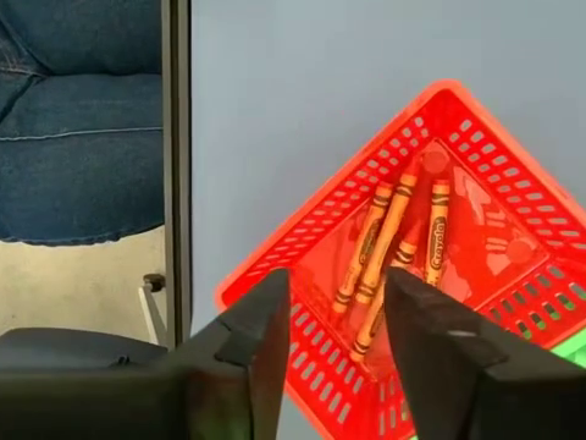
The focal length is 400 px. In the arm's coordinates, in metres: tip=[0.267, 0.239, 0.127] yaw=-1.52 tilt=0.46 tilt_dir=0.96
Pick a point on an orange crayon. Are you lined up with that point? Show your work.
Orange crayon: pixel (407, 248)
Going straight down, the gripper lands at: (401, 234)
Gap right in the picture ≈ 0.004 m
Gap up in the picture ≈ -0.007 m
Picture right, in the arm's axes = (cos(yaw), sin(yaw)) = (cos(-1.52), sin(-1.52)) = (0.051, -0.999)
Picture up, in the arm's axes = (-sin(yaw), cos(yaw)) = (0.999, 0.051)
Move = gap right · picture right + gap up · picture up = 0.004 · (0.051, -0.999) + (-0.007) · (0.999, 0.051) = (-0.007, -0.004) m
Goal = tip + move = (0.267, 0.239) + (-0.007, -0.004) = (0.260, 0.235) m
Length of the move = √((-0.007)² + (-0.004)²) = 0.008 m
Lined up (within 0.02 m)? 0.008 < 0.02, so yes
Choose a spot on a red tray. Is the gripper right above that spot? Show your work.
Red tray: pixel (540, 270)
Going straight down, the gripper lands at: (401, 234)
Gap right in the picture ≈ 0.070 m
Gap up in the picture ≈ -0.016 m
Picture right, in the arm's axes = (cos(yaw), sin(yaw)) = (cos(-1.52), sin(-1.52)) = (0.051, -0.999)
Picture up, in the arm's axes = (-sin(yaw), cos(yaw)) = (0.999, 0.051)
Move = gap right · picture right + gap up · picture up = 0.070 · (0.051, -0.999) + (-0.016) · (0.999, 0.051) = (-0.012, -0.071) m
Goal = tip + move = (0.267, 0.239) + (-0.012, -0.071) = (0.255, 0.168) m
Length of the move = √((-0.012)² + (-0.071)²) = 0.072 m
Lined up (within 0.02 m)? 0.072 ≥ 0.02, so no
